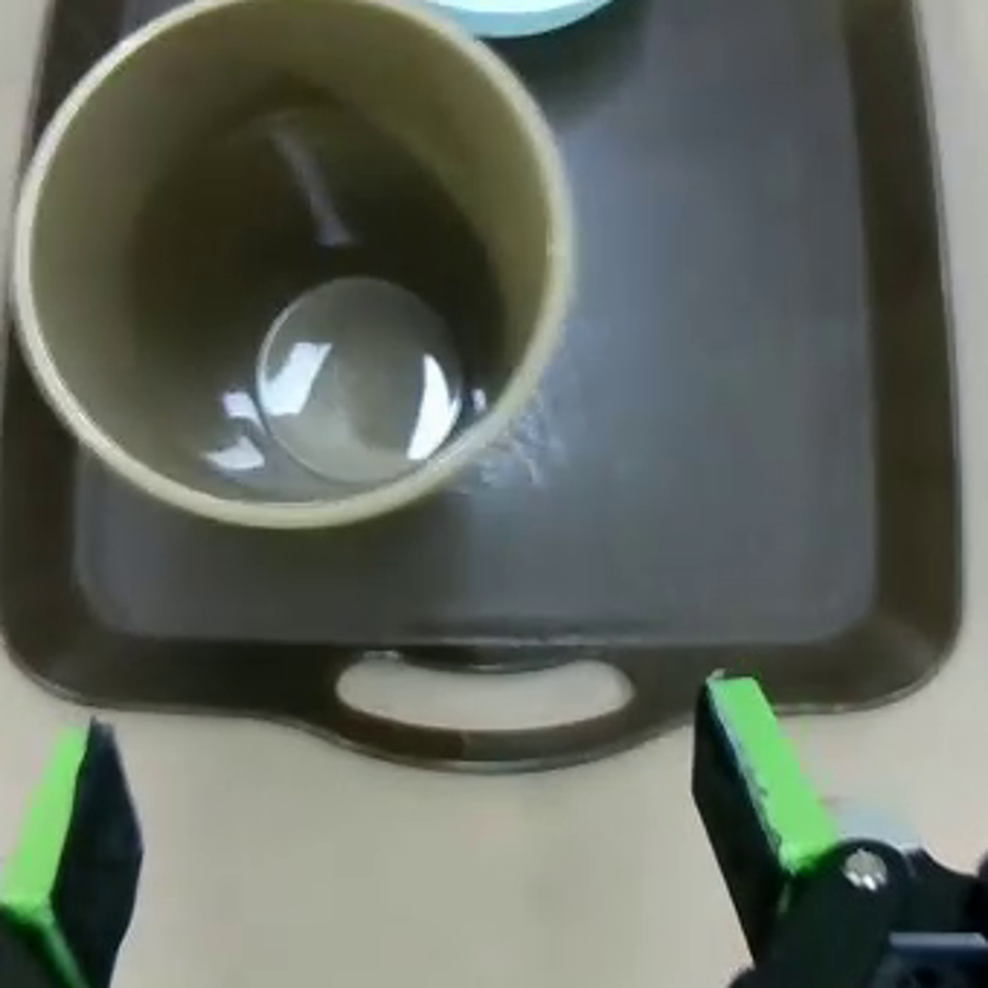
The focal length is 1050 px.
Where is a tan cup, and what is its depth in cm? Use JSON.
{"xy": [292, 257], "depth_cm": 30.0}
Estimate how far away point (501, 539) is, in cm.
31.4
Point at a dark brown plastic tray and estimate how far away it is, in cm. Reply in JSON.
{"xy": [725, 489], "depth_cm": 32.1}
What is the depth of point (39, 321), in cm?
15.3
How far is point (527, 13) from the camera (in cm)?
28.3
